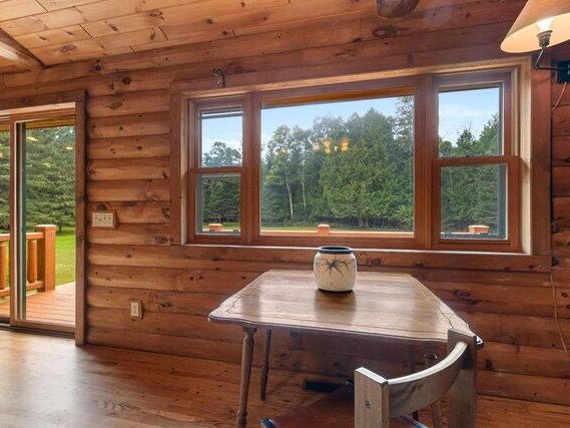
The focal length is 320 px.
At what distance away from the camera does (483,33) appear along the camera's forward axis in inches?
73.1

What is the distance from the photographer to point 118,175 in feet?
7.81

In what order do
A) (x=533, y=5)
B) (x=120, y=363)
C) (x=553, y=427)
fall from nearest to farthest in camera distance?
(x=533, y=5), (x=553, y=427), (x=120, y=363)

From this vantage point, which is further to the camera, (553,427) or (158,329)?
(158,329)

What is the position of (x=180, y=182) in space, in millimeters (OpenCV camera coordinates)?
(-752, -223, 2257)

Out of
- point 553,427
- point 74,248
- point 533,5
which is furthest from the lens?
point 74,248

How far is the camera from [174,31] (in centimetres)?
213

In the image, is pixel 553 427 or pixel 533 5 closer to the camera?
pixel 533 5

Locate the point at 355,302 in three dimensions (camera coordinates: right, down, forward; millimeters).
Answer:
(286, 362, 1313)

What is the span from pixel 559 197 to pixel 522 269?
44 centimetres

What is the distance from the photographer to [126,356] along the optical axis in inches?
89.4

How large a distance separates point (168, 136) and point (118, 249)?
0.94 meters

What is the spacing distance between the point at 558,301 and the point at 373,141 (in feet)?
4.47

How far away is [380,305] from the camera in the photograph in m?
1.27

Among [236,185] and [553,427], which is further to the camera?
[236,185]

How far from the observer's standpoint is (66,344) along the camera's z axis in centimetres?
245

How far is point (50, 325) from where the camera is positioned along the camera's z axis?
2.65 m

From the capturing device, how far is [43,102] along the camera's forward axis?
2.49 meters

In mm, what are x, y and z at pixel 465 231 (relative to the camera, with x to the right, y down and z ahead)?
(1110, 105, 1999)

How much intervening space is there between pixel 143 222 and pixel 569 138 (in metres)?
2.71

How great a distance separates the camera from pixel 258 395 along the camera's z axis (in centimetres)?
183

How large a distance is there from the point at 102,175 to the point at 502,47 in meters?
2.63

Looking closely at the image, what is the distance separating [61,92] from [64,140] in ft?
1.45
